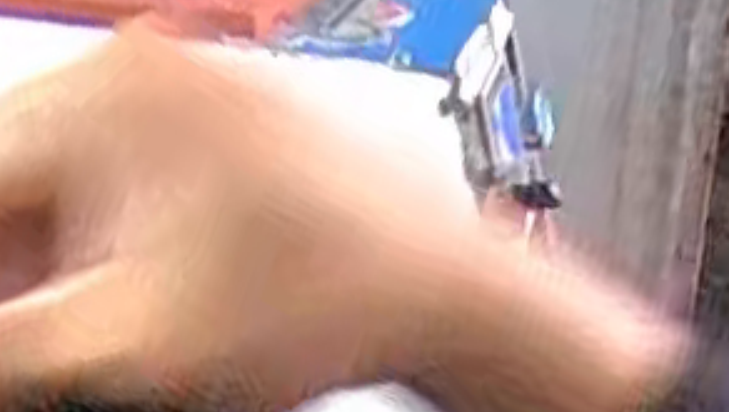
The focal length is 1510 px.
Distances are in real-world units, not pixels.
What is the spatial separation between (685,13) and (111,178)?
129.9 cm

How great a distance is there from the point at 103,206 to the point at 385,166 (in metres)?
0.278

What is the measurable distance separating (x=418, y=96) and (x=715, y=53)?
3.643 feet

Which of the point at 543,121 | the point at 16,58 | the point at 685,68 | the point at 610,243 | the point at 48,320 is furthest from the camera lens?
the point at 610,243

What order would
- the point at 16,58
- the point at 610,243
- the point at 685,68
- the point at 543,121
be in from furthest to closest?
the point at 610,243 > the point at 685,68 > the point at 543,121 > the point at 16,58

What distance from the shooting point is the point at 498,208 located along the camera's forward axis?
556 mm

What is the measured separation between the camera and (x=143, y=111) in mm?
298

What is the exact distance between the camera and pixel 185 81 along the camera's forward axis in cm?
29.9

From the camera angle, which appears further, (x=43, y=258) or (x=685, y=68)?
(x=685, y=68)

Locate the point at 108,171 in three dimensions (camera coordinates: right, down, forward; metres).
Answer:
(-0.051, -0.007, 0.298)

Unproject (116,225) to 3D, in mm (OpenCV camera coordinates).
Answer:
(-49, 4, 298)

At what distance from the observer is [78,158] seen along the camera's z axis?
29.6 cm

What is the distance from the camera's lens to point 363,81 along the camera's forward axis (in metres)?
0.537

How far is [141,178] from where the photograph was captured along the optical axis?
0.983 feet

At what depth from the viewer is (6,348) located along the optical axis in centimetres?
28.4

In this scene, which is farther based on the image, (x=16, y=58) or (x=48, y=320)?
(x=16, y=58)

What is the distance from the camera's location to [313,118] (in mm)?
570

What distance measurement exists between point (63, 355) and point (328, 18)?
325 millimetres

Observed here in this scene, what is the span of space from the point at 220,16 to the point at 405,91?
76mm

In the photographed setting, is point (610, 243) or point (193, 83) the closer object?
point (193, 83)

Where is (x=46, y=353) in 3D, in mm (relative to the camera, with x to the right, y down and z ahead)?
(-61, 28, 286)

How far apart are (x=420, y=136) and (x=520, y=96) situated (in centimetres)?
12.5

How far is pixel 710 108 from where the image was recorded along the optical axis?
1725 mm
